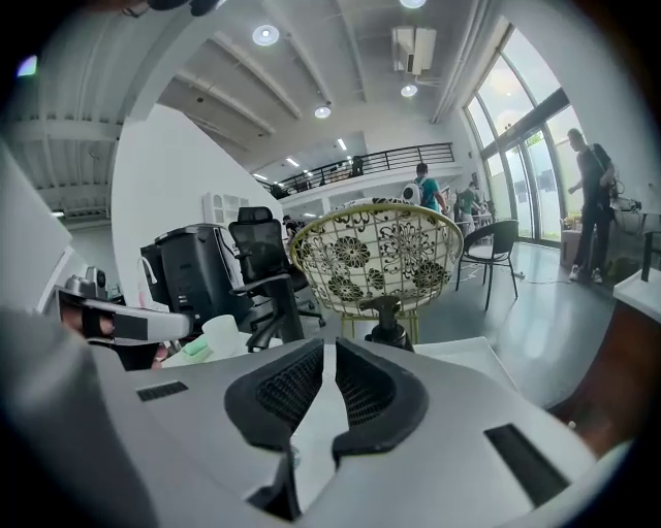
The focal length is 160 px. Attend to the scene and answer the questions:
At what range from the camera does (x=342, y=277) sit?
14.81 inches

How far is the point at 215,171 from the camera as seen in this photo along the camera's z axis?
7.873 feet

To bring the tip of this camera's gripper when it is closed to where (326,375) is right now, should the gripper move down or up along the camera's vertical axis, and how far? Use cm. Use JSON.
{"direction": "down", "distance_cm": 13.8}

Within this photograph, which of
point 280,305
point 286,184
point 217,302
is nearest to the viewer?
point 280,305

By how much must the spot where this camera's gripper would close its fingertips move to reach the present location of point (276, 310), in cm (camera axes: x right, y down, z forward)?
(-7.5, 2.7, 12.6)

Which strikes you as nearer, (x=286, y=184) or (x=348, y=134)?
(x=348, y=134)

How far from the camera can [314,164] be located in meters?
5.197

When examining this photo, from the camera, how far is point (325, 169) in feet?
17.207

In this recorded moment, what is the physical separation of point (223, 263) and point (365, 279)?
4.781 ft

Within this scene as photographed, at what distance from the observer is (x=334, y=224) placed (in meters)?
0.307

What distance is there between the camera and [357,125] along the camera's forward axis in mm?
4181

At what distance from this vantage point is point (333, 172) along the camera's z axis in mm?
5216

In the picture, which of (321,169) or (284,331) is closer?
(284,331)

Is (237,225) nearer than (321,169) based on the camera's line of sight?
Yes

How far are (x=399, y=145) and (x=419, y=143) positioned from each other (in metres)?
0.718

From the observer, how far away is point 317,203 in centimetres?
559.0

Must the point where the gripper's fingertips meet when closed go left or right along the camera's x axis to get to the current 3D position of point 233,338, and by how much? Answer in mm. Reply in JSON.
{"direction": "left", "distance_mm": 215}

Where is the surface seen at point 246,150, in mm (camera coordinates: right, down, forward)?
(-3329, -4501, 5115)

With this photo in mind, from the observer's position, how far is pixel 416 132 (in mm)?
3863

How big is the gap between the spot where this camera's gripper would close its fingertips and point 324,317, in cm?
131.2

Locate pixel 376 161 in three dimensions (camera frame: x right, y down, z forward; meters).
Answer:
(1.615, -3.329, 4.583)

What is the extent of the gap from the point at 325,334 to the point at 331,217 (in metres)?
1.006

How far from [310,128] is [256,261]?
18.579ft

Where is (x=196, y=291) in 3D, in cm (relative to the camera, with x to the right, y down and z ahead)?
(-111.2, 26.2, 107.5)

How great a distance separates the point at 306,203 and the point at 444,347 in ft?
19.782

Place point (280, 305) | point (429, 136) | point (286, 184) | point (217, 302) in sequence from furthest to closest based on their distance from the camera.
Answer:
point (286, 184)
point (429, 136)
point (217, 302)
point (280, 305)

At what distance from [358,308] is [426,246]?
0.794 ft
